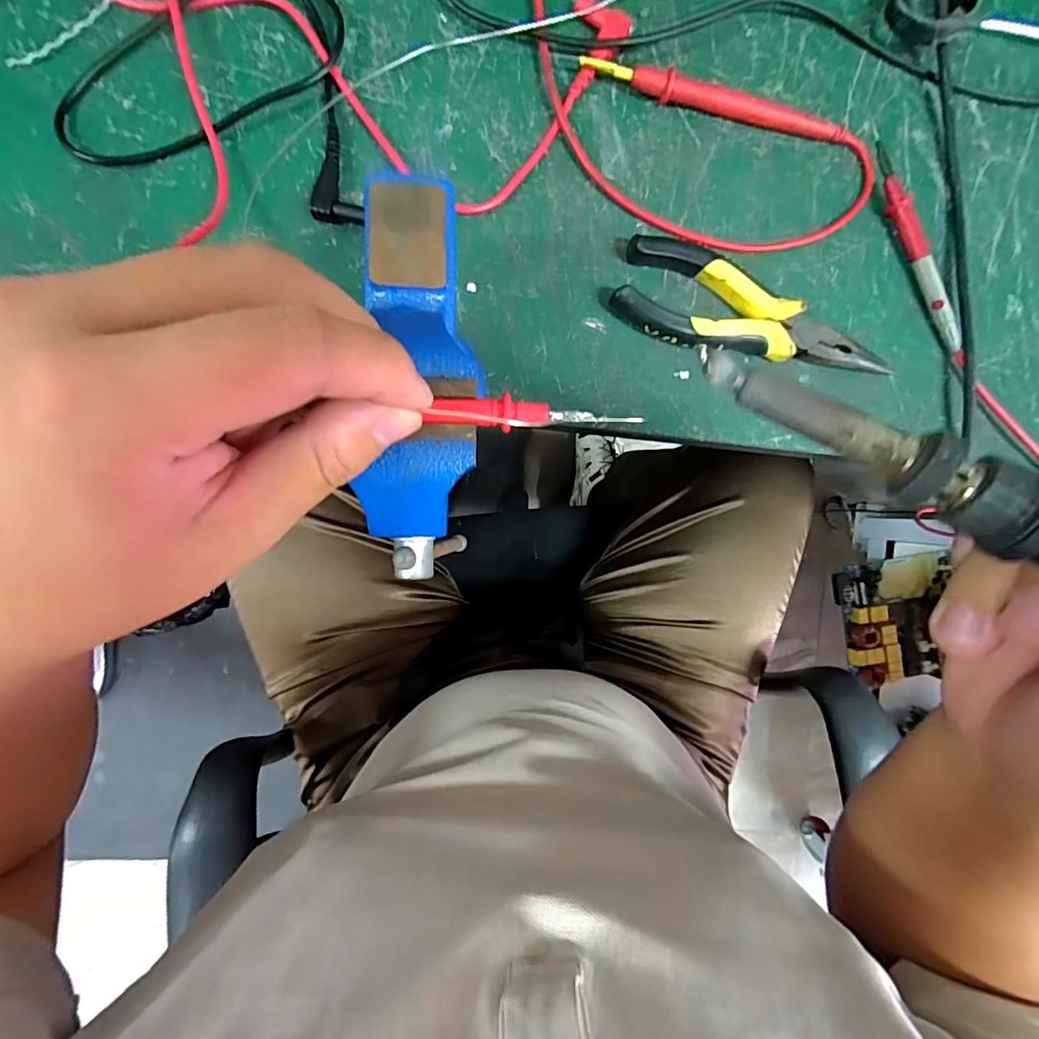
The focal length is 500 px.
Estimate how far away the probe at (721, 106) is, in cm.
26.4
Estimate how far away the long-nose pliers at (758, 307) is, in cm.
26.6
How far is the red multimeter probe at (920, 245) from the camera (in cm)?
27.7
